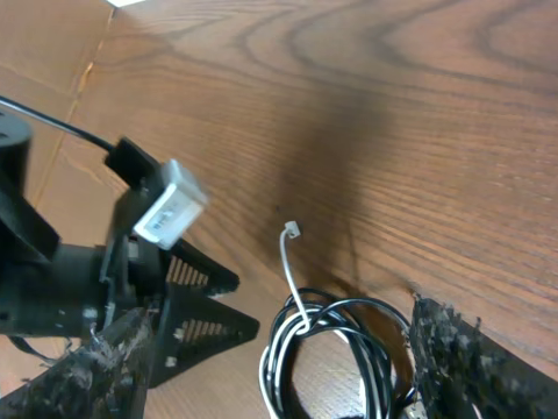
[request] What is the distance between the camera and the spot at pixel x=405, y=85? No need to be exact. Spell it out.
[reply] three hundred four millimetres
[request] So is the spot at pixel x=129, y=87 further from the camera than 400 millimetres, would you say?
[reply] yep
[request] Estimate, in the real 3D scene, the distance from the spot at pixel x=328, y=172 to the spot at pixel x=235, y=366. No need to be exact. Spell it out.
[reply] one hundred ninety-four millimetres
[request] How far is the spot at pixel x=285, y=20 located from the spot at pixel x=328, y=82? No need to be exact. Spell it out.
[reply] one hundred twenty-one millimetres
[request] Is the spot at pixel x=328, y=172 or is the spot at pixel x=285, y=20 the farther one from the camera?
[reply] the spot at pixel x=285, y=20
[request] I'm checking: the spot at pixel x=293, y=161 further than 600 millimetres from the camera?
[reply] nope
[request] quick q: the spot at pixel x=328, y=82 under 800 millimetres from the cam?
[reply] yep
